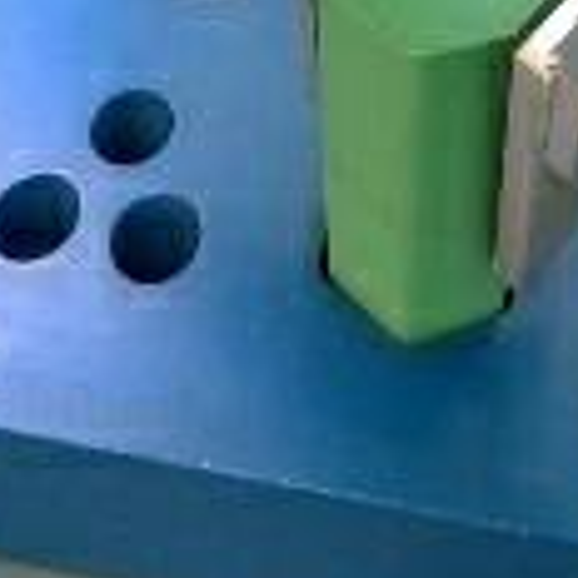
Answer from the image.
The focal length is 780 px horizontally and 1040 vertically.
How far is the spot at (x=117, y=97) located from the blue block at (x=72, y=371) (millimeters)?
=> 60 mm
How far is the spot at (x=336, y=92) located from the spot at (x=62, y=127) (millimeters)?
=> 84 mm
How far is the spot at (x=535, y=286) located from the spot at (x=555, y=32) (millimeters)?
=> 59 mm
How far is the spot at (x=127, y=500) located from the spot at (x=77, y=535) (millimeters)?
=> 23 mm
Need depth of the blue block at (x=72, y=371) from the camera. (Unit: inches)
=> 6.2 in
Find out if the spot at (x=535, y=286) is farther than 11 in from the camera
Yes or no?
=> no
